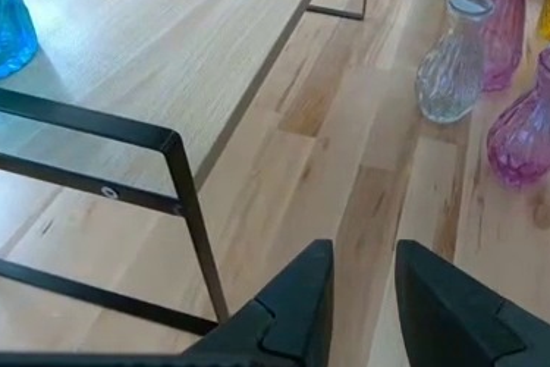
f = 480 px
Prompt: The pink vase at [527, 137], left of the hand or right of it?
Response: Right

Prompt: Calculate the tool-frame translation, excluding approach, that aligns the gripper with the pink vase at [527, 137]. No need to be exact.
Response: Right by 0.14 m, down by 0.04 m

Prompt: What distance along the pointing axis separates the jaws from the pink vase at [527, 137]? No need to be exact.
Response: About 0.26 m

